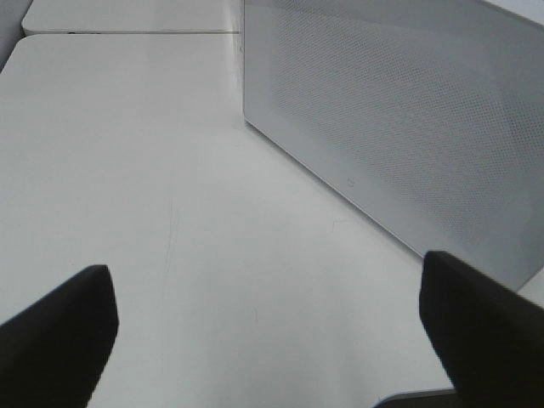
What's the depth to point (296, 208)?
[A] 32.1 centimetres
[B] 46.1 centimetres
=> B
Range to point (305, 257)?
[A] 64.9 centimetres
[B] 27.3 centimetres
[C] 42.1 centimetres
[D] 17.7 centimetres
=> C
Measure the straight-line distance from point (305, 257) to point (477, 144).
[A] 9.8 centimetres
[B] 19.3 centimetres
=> B
